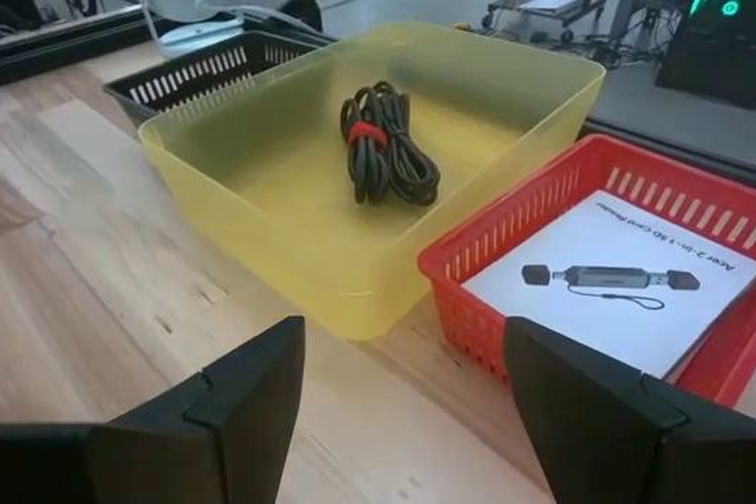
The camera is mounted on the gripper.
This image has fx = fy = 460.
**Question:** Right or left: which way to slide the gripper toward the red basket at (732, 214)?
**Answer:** Right.

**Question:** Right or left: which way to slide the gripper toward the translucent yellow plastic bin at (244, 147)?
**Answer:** Left.

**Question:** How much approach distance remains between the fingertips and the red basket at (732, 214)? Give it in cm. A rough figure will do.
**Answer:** Around 12cm.

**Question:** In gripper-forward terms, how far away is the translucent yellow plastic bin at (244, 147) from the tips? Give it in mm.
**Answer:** Around 241mm.

